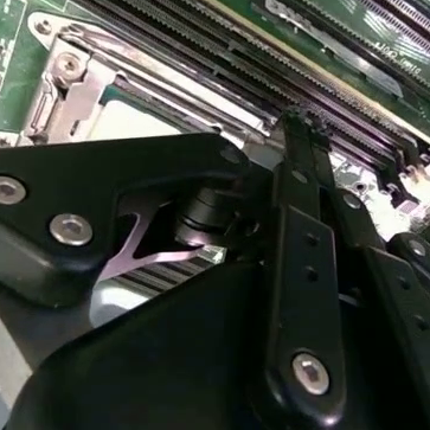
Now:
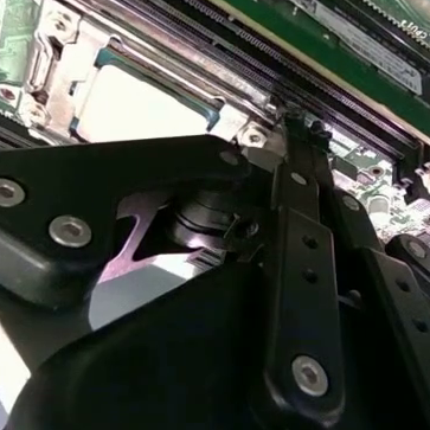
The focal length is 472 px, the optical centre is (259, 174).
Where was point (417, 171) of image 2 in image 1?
[400, 175]
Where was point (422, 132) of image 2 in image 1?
[410, 124]
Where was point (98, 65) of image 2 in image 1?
[103, 102]
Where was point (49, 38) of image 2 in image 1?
[55, 80]
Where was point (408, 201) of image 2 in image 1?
[395, 205]
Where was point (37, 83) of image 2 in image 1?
[38, 126]
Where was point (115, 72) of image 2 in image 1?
[119, 108]
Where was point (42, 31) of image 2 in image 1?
[49, 73]
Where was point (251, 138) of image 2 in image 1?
hidden
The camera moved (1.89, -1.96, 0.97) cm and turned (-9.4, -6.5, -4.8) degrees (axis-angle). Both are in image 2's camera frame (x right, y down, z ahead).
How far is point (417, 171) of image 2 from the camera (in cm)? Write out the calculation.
In image 1: (400, 175)
Lens distortion: small
Corrected for the turn = (400, 175) rotated by (9.4, 6.5, 4.8) degrees = (465, 110)
Parallax in y = 110 − 171 = -61 px
Pixels from centre = 110 − 174 = -64 px
Depth = (focal length × move down − pixels from centre × move ahead) ÷ parallax = (472 × (-1.96) − (-64) × 0.97) ÷ (-61) = (-925.12 − (-62.08)) ÷ (-61) = -863.04 ÷ (-61) = 14.1 cm
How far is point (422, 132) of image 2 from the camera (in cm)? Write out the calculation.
In image 1: (410, 124)
Lens distortion: small
Corrected for the turn = (410, 124) rotated by (9.4, 6.5, 4.8) degrees = (485, 56)
Parallax in y = 56 − 132 = -76 px
Pixels from centre = 56 − 174 = -118 px
Depth = (focal length × move down − pixels from centre × move ahead) ÷ parallax = (472 × (-1.96) − (-118) × 0.97) ÷ (-76) = (-925.12 − (-114.46)) ÷ (-76) = -810.66 ÷ (-76) = 10.7 cm
